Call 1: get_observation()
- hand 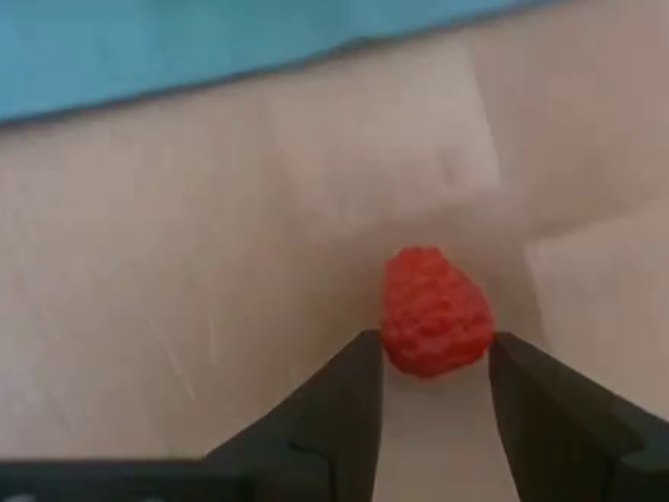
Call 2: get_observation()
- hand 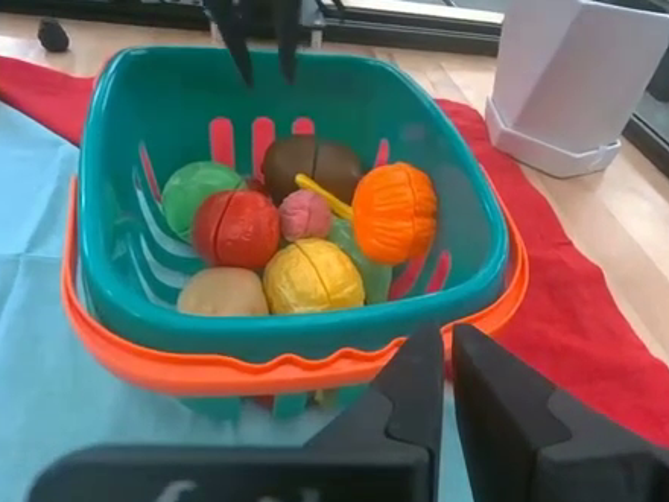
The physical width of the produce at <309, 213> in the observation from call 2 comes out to 26 millimetres.
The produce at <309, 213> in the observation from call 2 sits 263 millimetres from the camera.
